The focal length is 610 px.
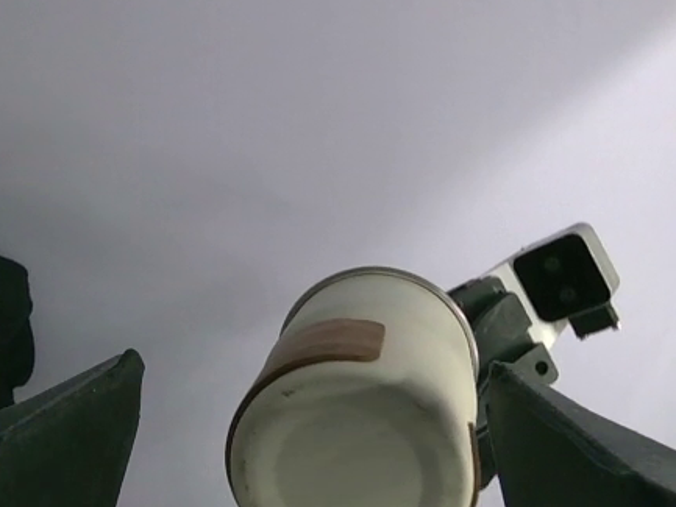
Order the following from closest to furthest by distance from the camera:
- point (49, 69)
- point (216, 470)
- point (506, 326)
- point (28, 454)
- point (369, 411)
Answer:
point (28, 454)
point (369, 411)
point (506, 326)
point (49, 69)
point (216, 470)

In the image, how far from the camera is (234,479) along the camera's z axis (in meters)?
0.16

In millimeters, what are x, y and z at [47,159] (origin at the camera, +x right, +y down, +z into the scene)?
(-318, -102, 673)

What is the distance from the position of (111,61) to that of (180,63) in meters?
0.07

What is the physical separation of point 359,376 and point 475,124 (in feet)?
1.97

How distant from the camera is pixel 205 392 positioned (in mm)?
703

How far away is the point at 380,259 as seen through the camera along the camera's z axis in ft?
2.31

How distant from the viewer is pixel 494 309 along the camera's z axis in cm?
29.4

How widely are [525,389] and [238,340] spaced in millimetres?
606

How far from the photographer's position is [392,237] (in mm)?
705

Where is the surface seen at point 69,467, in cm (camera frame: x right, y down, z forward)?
(-4.9, 3.9, 10.8)

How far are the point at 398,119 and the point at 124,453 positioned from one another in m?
0.60

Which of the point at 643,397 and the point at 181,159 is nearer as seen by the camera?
the point at 181,159

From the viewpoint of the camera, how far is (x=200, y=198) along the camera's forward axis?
27.07 inches

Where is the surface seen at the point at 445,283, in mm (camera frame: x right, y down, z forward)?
(126, 35, 715)

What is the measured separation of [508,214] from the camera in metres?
0.71

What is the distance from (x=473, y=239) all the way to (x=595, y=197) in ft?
0.50

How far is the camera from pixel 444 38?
0.69 metres

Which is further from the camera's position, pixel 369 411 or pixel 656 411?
pixel 656 411

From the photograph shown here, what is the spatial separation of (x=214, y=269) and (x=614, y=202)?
0.47m

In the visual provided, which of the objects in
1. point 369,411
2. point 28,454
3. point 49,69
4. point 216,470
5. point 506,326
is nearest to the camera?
point 28,454

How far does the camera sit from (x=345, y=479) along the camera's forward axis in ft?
0.52

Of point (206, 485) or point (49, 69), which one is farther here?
point (206, 485)
